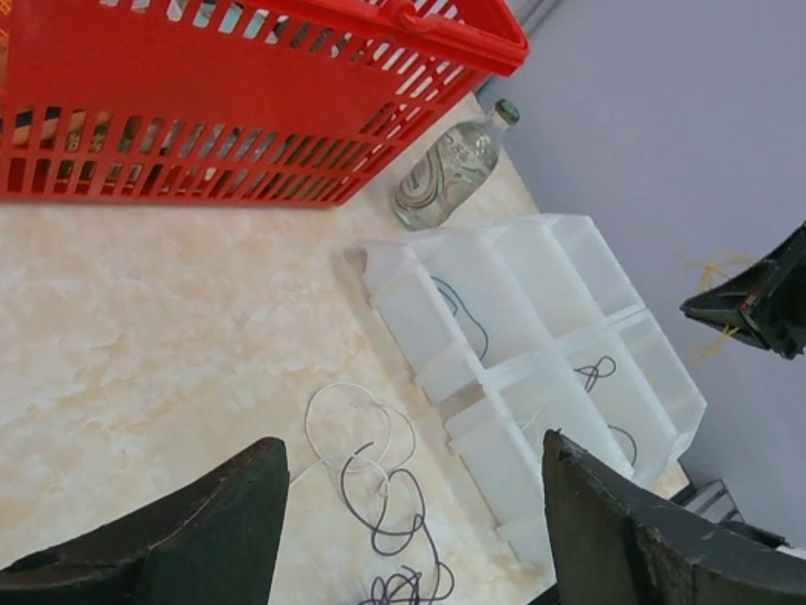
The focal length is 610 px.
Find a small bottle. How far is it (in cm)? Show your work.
Pixel: (447, 177)
Edges: (401, 220), (514, 107)
Size in the image = √((514 - 401)² + (220 - 107)²) = 160 px
Actual size ≈ 16.8 cm
Distance = focal length · actual size / size in the image = 610 · 16.8 / 160 = 64.0 cm
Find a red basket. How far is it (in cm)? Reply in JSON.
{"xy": [195, 101], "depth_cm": 39.2}
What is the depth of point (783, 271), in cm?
48.4
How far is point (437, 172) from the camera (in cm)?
62.2
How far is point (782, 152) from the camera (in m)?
0.726
